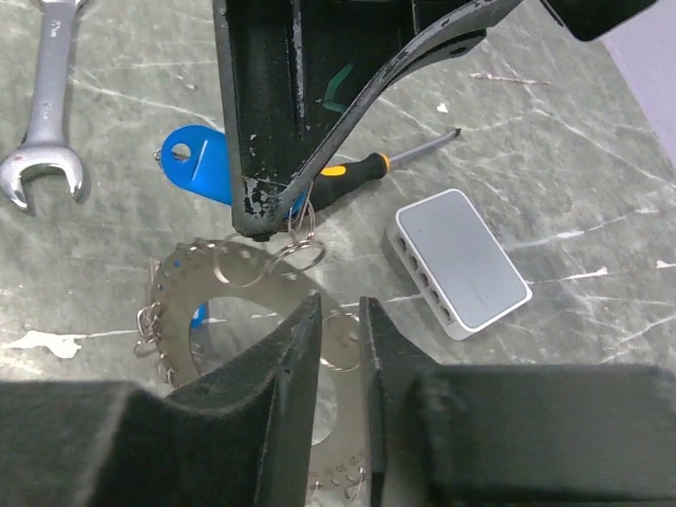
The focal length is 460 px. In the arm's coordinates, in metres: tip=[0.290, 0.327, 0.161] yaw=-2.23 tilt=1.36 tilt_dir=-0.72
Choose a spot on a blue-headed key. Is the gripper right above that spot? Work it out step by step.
Blue-headed key: pixel (198, 163)
Where the gripper would land: (276, 394)
Offset right in the image ≈ -0.052 m
Offset up in the image ≈ 0.042 m
Image right, in the arm's axes = (cos(yaw), sin(yaw)) = (cos(-2.23), sin(-2.23)) = (-0.612, -0.790)
Image up, in the arm's axes = (-sin(yaw), cos(yaw)) = (0.790, -0.612)
Move = offset right × image right + offset up × image up = -0.052 × (-0.612, -0.790) + 0.042 × (0.790, -0.612) = (0.065, 0.015) m
Target = tip + move = (0.290, 0.327) + (0.065, 0.015) = (0.355, 0.342) m
Length of the move = √(0.065² + 0.015²) = 0.067 m
Lined up (within 0.02 m)? 0.067 ≥ 0.02, so no
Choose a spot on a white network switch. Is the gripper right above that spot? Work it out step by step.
White network switch: pixel (458, 259)
Where the gripper would land: (276, 394)
Offset right in the image ≈ 0.120 m
Offset up in the image ≈ 0.098 m
Image right, in the arm's axes = (cos(yaw), sin(yaw)) = (cos(-2.23), sin(-2.23)) = (-0.612, -0.790)
Image up, in the arm's axes = (-sin(yaw), cos(yaw)) = (0.790, -0.612)
Move = offset right × image right + offset up × image up = 0.120 × (-0.612, -0.790) + 0.098 × (0.790, -0.612) = (0.004, -0.155) m
Target = tip + move = (0.290, 0.327) + (0.004, -0.155) = (0.294, 0.172) m
Length of the move = √(0.004² + (-0.155)²) = 0.155 m
Lined up (within 0.02 m)? 0.155 ≥ 0.02, so no
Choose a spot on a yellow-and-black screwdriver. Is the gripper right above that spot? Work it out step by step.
Yellow-and-black screwdriver: pixel (368, 168)
Where the gripper would land: (276, 394)
Offset right in the image ≈ 0.052 m
Offset up in the image ≈ 0.167 m
Image right, in the arm's axes = (cos(yaw), sin(yaw)) = (cos(-2.23), sin(-2.23)) = (-0.612, -0.790)
Image up, in the arm's axes = (-sin(yaw), cos(yaw)) = (0.790, -0.612)
Move = offset right × image right + offset up × image up = 0.052 × (-0.612, -0.790) + 0.167 × (0.790, -0.612) = (0.100, -0.143) m
Target = tip + move = (0.290, 0.327) + (0.100, -0.143) = (0.390, 0.184) m
Length of the move = √(0.100² + (-0.143)²) = 0.174 m
Lined up (within 0.02 m)? 0.174 ≥ 0.02, so no
